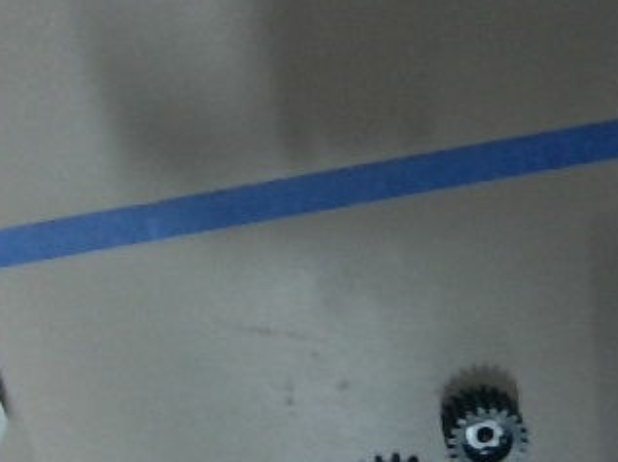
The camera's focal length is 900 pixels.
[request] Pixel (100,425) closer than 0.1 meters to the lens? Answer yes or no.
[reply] No.
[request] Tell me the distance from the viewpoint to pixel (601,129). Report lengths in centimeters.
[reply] Roughly 21.9 centimeters.
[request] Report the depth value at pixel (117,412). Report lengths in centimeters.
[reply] Roughly 24.3 centimeters.
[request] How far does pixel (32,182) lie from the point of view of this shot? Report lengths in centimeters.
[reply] Roughly 22.1 centimeters.
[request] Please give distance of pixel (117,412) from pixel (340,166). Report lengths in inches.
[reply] Roughly 3.5 inches.
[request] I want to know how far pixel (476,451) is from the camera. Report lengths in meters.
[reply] Roughly 0.241 meters.
